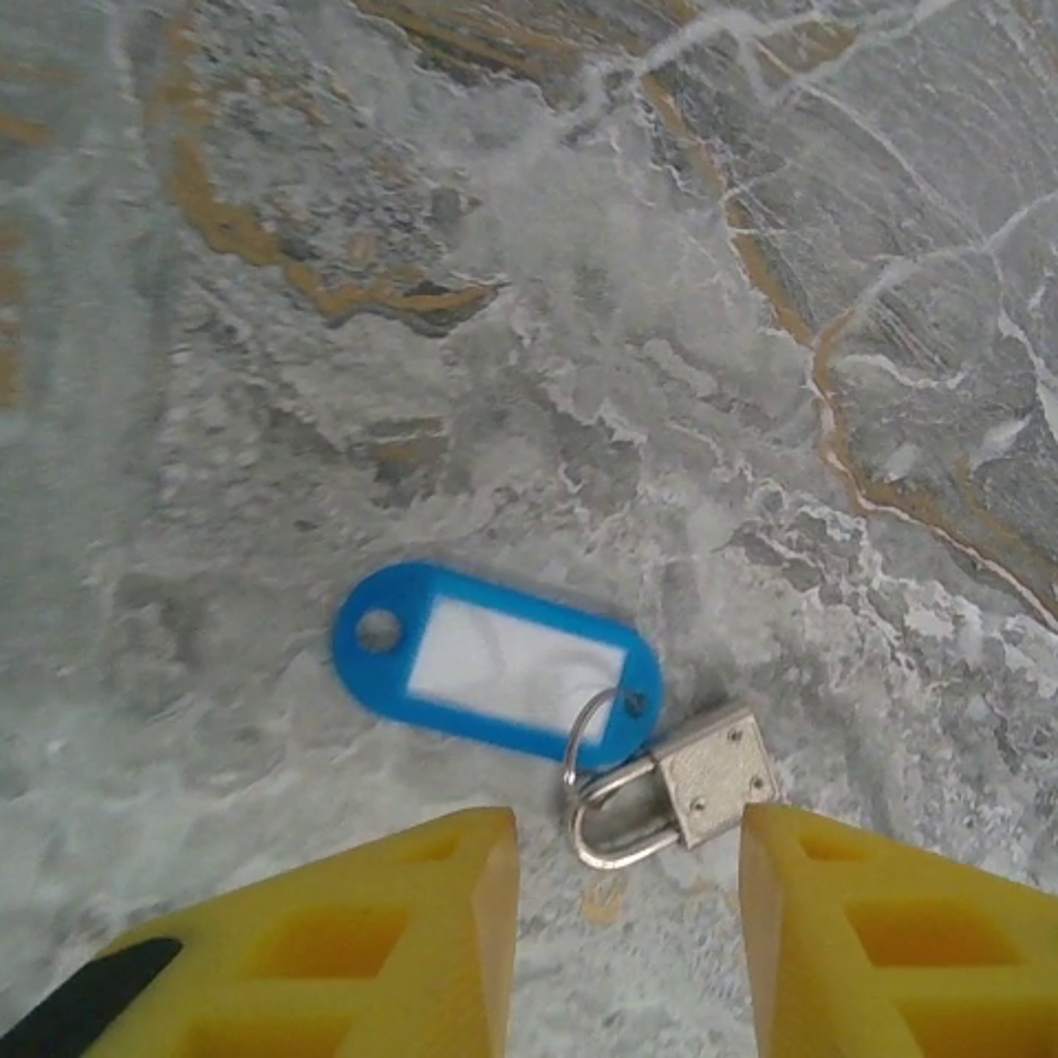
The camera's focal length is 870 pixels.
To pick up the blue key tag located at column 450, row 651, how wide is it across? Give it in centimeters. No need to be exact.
approximately 2 cm

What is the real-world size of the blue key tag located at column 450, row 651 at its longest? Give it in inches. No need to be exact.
approximately 2 in

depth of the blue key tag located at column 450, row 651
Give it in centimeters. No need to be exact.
approximately 12 cm

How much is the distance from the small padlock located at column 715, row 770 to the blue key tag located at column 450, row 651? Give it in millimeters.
approximately 44 mm

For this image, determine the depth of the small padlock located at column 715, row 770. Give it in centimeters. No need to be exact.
approximately 13 cm

